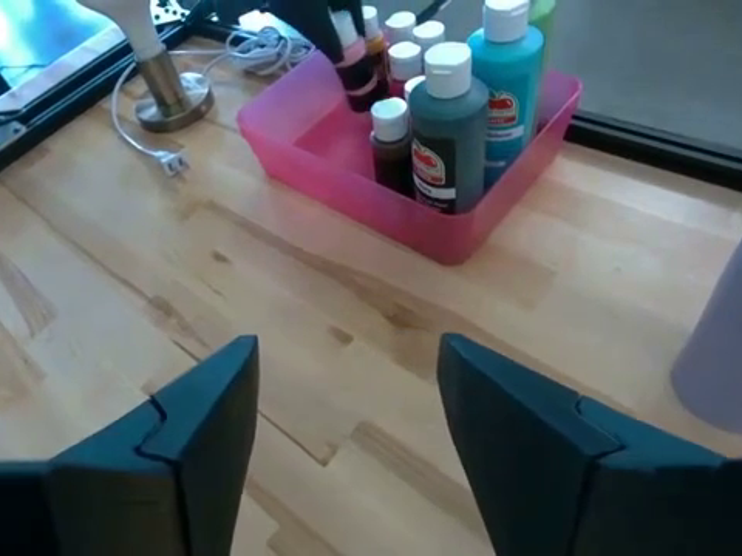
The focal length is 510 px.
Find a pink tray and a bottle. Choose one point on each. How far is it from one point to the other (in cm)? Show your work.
Pink tray: at (292, 125), depth ≈ 52.1 cm
Bottle: at (447, 102), depth ≈ 30.4 cm
Difference across the image ≈ 11.3 cm
Depth difference = 52.1 - 30.4 = 21.7 cm
Total distance = sqrt(difference across the image^2 + depth difference^2) = sqrt(11.3^2 + 21.7^2) = 24.5 cm
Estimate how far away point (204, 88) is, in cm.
61.6
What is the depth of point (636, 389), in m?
0.314
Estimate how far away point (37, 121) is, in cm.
65.0
